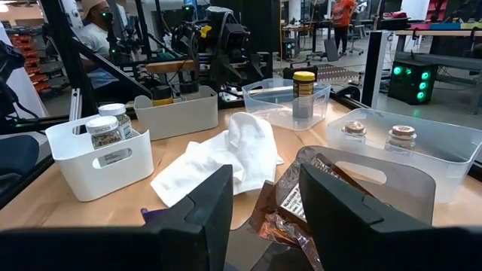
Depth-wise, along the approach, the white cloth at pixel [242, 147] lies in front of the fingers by 28.5 centimetres.
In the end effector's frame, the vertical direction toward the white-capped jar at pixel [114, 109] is down.
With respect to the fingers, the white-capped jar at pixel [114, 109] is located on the left.
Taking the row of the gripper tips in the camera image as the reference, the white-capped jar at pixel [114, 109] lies above it.
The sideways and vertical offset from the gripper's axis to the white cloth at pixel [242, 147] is 0.7 centimetres left and 11.0 centimetres down.
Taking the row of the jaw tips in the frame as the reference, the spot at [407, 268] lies below it.
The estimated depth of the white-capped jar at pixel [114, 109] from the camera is 44.3 centimetres.
